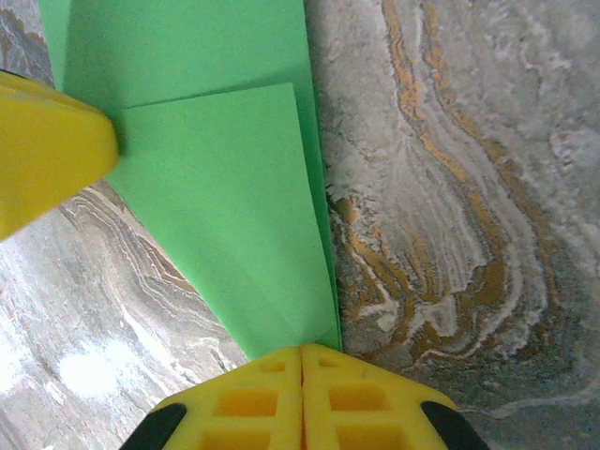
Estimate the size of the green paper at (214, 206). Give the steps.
Physical span ≈ 6.8 cm
Edges: (194, 98), (241, 347)
Apparent span = √((241 - 194)² + (347 - 98)²) = 253 px
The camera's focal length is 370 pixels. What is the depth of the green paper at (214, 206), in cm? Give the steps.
Distance = focal length · physical span / apparent span = 370 · 6.8 / 253 = 9.9 cm
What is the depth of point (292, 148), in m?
0.080
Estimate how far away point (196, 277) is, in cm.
10.7
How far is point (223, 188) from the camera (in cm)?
9.2
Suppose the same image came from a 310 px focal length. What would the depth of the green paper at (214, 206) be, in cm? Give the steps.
Distance = focal length · physical span / apparent span = 310 · 6.8 / 253 = 8.3 cm
